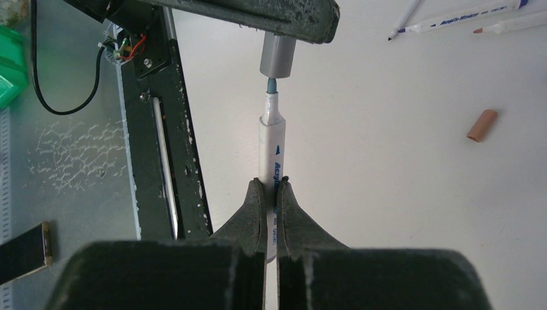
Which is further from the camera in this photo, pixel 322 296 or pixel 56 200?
pixel 56 200

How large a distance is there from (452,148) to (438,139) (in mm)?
15

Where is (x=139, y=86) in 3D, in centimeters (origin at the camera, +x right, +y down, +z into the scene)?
(-22.5, -11.3, 45.7)

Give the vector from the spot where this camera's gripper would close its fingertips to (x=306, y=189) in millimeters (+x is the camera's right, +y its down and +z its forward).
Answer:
(38, 23, 178)

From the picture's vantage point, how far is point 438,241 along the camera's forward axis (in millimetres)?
269

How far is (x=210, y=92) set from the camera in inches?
15.85

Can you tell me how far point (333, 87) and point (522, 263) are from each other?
0.246 metres

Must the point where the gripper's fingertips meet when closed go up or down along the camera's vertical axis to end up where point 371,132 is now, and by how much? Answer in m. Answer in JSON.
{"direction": "up", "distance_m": 0.042}

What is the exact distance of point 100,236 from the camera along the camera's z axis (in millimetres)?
446

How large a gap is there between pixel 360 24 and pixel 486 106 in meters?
0.160

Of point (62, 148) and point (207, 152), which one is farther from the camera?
point (62, 148)

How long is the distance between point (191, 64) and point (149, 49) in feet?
0.286

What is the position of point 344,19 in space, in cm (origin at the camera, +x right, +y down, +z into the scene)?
(8.3, -16.6, 33.7)

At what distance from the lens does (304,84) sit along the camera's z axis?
346mm

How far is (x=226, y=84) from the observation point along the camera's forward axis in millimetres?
393

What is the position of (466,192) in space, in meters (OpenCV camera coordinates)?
(0.183, 0.035, 0.265)

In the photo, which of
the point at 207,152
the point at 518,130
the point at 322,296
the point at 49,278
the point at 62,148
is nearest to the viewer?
the point at 322,296

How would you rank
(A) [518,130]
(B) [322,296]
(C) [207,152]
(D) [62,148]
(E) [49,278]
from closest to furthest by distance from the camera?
(B) [322,296]
(A) [518,130]
(C) [207,152]
(E) [49,278]
(D) [62,148]

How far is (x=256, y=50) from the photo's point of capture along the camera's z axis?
38.1cm

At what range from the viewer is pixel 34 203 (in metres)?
0.529

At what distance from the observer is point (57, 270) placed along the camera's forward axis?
473mm

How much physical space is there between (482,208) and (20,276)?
28.18 inches

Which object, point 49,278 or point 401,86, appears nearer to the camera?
point 401,86

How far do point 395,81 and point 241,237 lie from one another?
0.286 meters

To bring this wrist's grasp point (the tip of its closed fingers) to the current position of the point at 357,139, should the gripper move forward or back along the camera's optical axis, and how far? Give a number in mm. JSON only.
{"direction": "forward", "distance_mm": 163}

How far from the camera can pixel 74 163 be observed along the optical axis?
19.59 inches

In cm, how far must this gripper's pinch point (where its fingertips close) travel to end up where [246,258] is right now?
11.0
